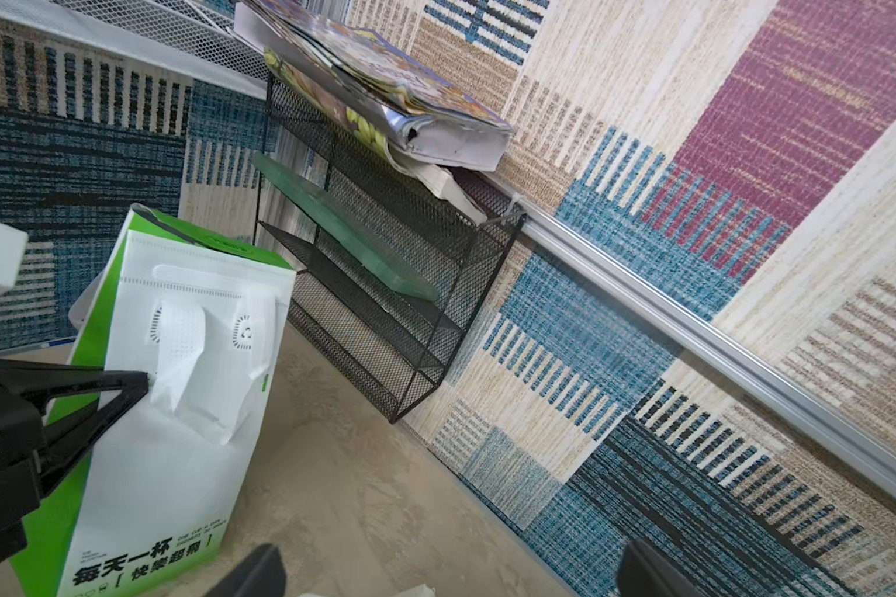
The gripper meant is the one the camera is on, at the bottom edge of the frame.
Hey, is the bag at (190, 305) within 110 mm of your fingertips right now? Reply YES or NO. NO
